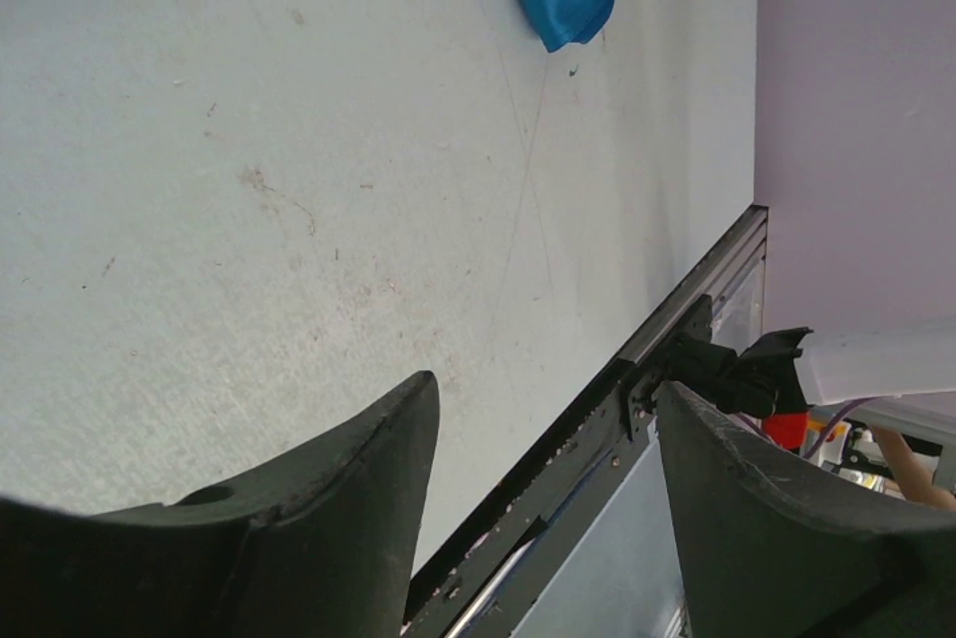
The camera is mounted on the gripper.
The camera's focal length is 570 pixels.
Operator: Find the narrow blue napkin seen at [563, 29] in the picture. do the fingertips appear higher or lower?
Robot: Lower
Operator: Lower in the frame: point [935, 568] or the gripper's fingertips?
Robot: Point [935, 568]
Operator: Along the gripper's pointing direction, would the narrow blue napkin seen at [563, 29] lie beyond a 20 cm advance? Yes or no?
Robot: Yes
